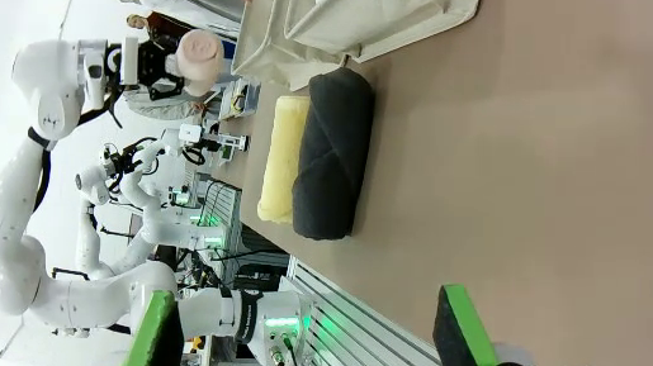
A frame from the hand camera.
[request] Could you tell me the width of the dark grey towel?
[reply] About 0.084 m.
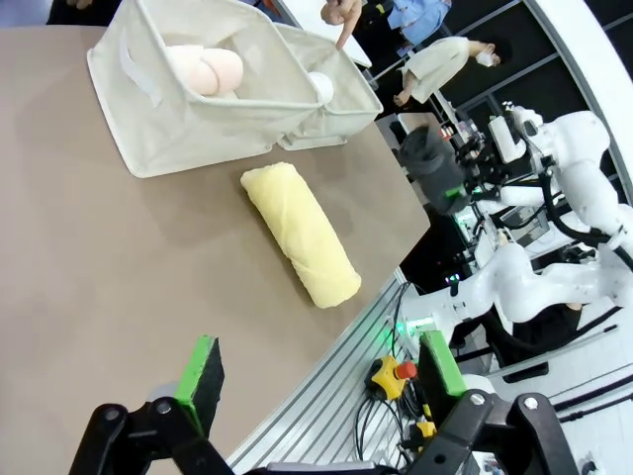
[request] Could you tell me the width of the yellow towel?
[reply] About 0.077 m.
